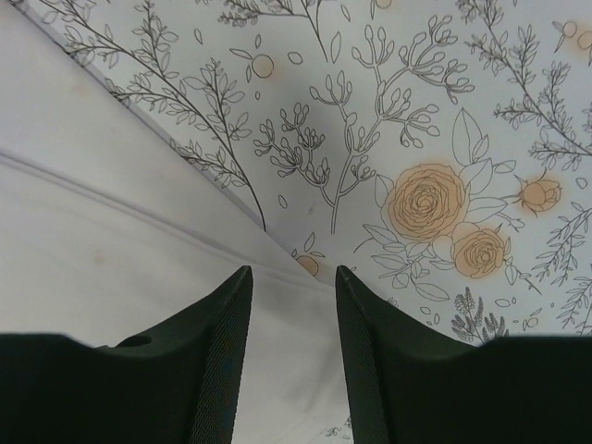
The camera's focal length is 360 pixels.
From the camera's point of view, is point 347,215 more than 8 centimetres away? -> yes
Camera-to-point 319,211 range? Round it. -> 17 centimetres.
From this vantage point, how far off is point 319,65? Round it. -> Looks like 15 centimetres.
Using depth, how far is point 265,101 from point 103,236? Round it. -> Somewhere around 10 centimetres.
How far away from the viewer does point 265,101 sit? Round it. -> About 15 centimetres from the camera.
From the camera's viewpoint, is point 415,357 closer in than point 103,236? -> yes
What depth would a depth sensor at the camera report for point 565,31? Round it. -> Looks like 15 centimetres.
